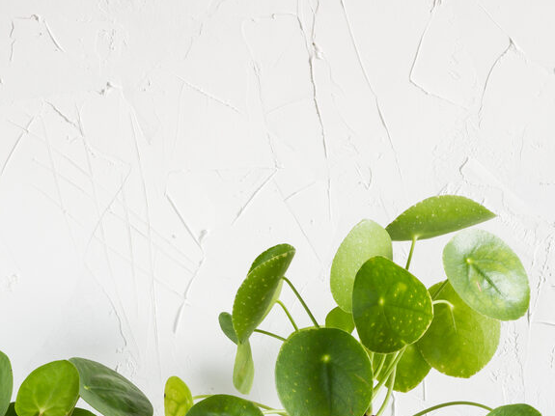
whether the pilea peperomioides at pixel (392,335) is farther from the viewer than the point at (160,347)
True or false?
False

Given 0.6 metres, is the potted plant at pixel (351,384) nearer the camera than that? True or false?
False

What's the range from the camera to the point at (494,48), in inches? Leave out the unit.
41.0

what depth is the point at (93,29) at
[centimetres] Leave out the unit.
104.0

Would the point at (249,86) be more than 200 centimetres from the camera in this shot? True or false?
False

